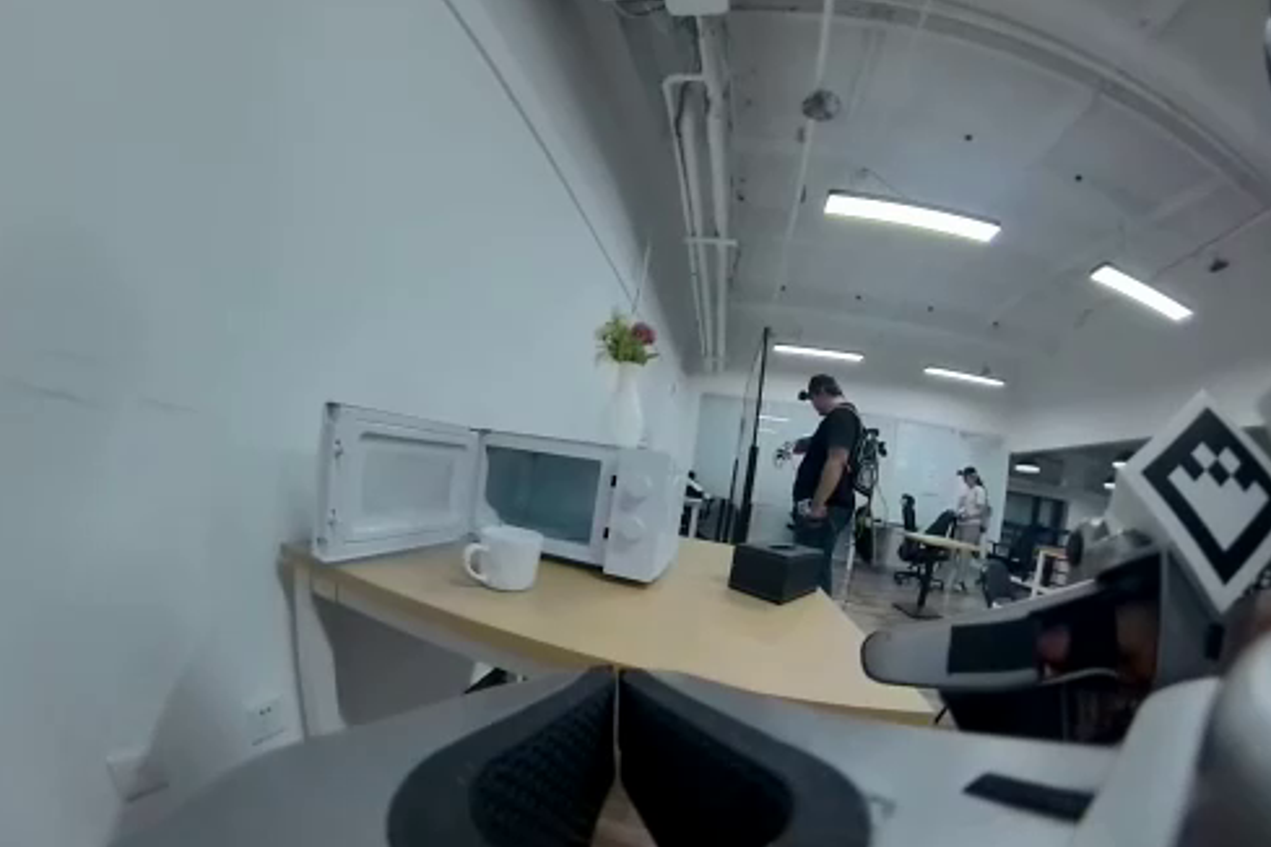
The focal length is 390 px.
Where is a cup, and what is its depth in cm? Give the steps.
Position in the image: (505, 562)
Endpoints: (463, 558), (539, 558)
Apparent size = 539 − 463 = 76 px
Physical size ≈ 11.8 cm
Distance from the camera = focal length × physical size ÷ apparent size = 390 × 11.8 ÷ 76 = 60.6 cm
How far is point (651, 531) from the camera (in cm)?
69.9
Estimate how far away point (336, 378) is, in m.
0.69
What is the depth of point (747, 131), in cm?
238.7
